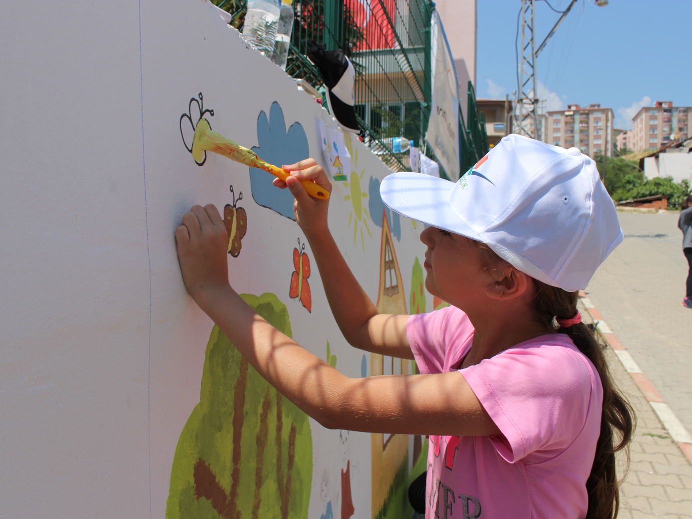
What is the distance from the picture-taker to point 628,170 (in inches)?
2314

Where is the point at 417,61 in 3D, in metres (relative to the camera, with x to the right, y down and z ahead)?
(0.65, -1.79, 4.84)

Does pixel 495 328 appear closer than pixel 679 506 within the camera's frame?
Yes

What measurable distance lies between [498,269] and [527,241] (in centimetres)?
11

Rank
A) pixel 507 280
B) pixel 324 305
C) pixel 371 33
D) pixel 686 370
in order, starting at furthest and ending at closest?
pixel 686 370 → pixel 371 33 → pixel 324 305 → pixel 507 280

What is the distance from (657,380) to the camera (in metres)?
6.17

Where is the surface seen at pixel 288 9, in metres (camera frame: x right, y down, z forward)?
(-0.20, -0.85, 1.83)

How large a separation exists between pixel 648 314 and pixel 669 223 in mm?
16839

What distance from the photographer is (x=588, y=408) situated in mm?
1188

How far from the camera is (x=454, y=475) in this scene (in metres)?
1.33

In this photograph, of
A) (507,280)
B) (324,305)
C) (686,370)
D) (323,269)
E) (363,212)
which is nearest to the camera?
(507,280)

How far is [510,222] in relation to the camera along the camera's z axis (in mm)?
1201

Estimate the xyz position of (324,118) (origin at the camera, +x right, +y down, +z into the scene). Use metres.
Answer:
(-0.09, -0.57, 2.19)

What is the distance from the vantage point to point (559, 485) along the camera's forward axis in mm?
1215

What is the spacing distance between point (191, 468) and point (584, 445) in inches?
34.2

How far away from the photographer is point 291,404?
5.54ft

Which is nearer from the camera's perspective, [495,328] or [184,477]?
[184,477]

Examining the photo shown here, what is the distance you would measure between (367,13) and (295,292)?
196cm

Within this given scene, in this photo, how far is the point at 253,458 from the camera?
143 cm

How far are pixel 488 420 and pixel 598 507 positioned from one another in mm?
548

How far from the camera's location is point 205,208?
47.8 inches

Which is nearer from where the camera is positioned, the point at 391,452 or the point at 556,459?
the point at 556,459

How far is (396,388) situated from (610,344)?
24.3ft
